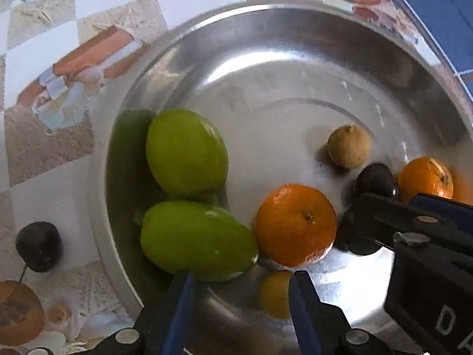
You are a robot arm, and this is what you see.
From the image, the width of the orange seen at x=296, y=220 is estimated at 4 cm.
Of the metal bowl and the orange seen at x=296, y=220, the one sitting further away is the metal bowl.
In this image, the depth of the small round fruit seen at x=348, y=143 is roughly 16 cm.
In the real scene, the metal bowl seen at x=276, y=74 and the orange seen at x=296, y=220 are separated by 11 cm, point to point.
